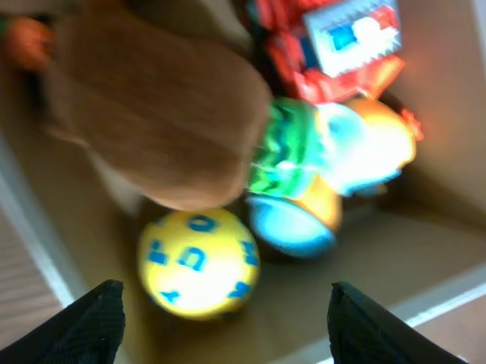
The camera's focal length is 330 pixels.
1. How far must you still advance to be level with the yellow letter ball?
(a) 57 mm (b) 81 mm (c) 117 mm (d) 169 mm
a
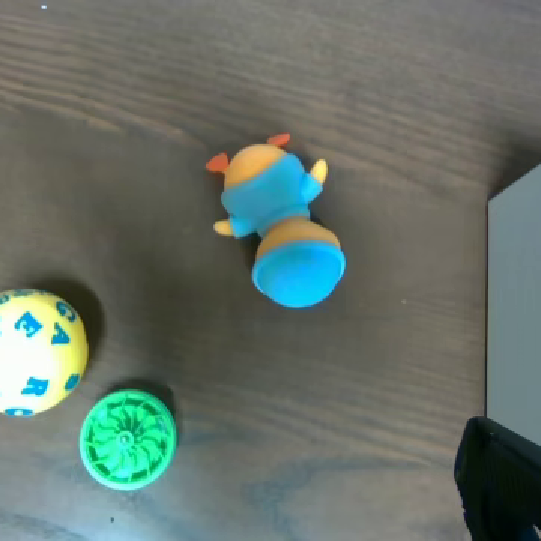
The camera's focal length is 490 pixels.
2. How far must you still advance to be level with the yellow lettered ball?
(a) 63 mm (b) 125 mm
b
